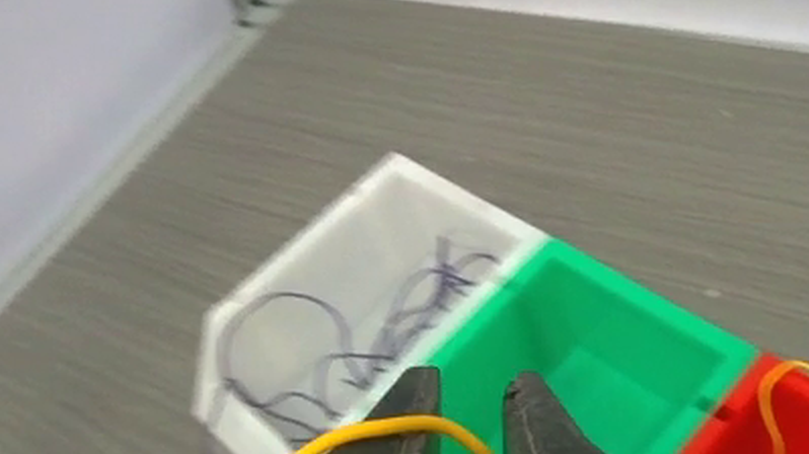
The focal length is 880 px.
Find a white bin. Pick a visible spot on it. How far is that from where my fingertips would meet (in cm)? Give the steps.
Where the fingertips would meet: pixel (466, 389), depth ~ 14.9 cm
White bin: pixel (341, 313), depth ~ 51.1 cm
Ahead = object depth - fingertip depth = 51.1 - 14.9 = 36.2 cm
Right of the fingertips ~ -8.0 cm
Down from the fingertips ~ 0.0 cm
Distance = sqrt(ahead**2 + right**2 + down**2) = sqrt(36.2**2 + (-8.0)**2 + 0.0**2) = 37.1 cm
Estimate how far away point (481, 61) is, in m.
0.673
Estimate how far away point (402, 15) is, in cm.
74.0
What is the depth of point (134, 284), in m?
0.613
